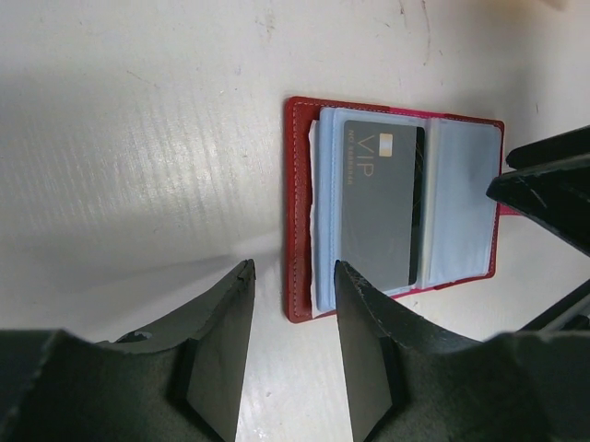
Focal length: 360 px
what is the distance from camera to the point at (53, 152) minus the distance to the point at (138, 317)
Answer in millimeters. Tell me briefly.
-21 mm, approximately.
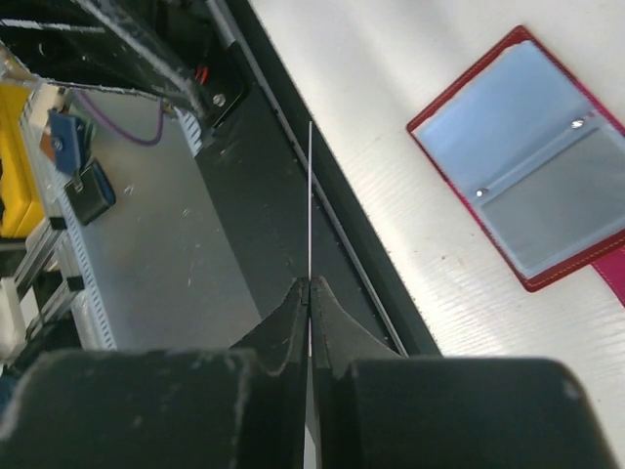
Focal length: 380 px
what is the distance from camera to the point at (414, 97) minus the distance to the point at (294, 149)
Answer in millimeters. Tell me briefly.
-77 mm, approximately.
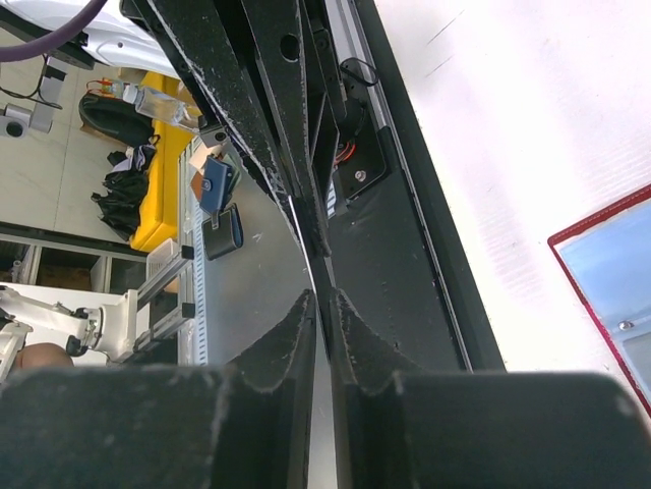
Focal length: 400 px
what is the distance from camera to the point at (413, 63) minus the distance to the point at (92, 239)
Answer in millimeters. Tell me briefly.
-1980 mm, approximately.
